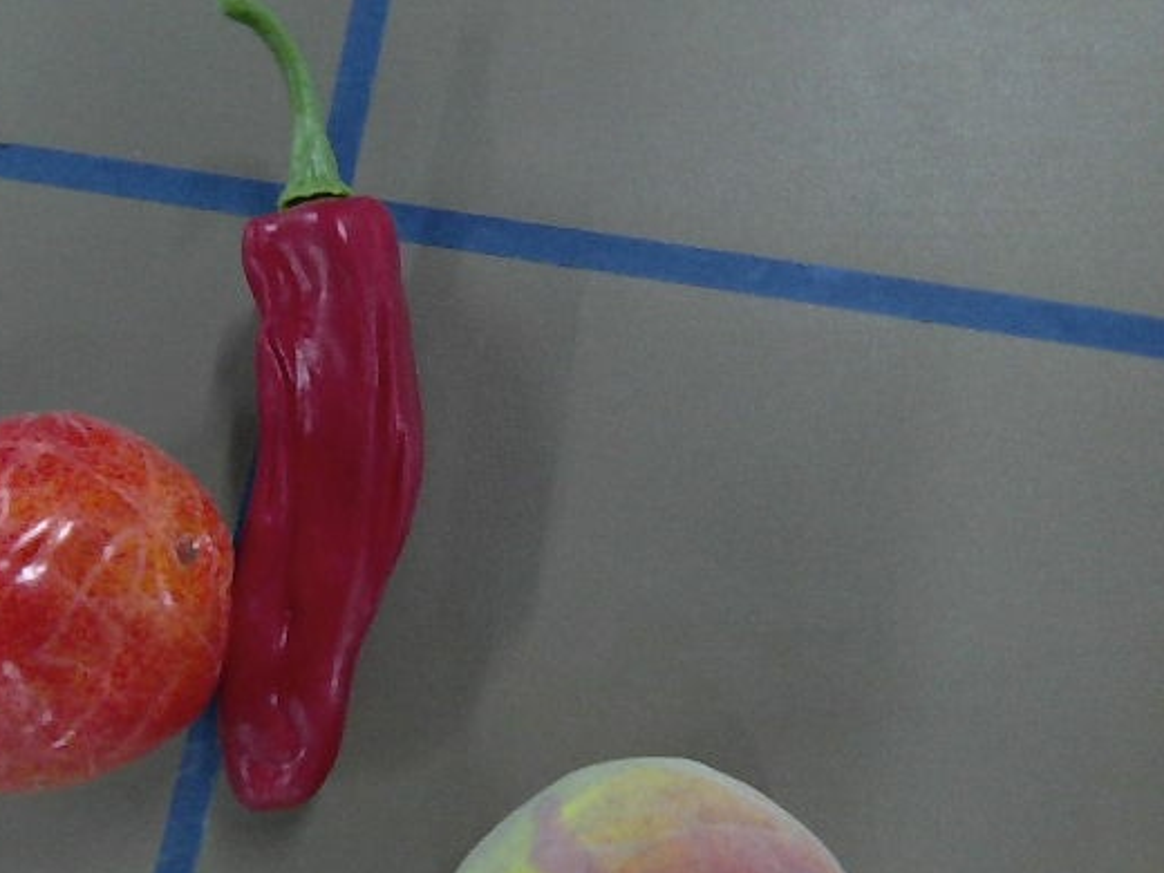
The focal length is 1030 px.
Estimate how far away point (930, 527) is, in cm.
24.4
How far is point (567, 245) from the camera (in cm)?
25.9
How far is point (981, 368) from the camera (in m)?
0.247
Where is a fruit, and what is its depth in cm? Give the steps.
Position in the image: (27, 609)
Opposite edges: (26, 415), (26, 789)
Size in pixels = 789 - 415 = 374 px
Actual size ≈ 7.1 cm
Distance from the camera = focal length * actual size / size in pixels = 1030 * 7.1 / 374 = 19.6 cm
